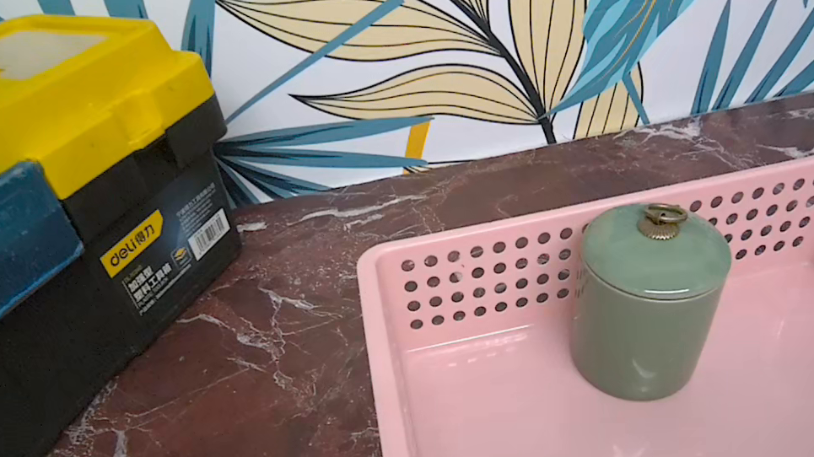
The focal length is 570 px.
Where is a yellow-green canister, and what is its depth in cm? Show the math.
Pixel: (652, 271)
Opposite edges: (609, 393), (672, 205)
Size in the image = √((672 − 609)² + (393 − 205)²) = 198 px
Actual size ≈ 11.0 cm
Depth = focal length × actual size / size in the image = 570 × 11.0 / 198 = 31.7 cm
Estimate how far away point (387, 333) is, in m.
0.297
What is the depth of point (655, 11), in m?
0.568
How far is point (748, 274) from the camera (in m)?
0.414
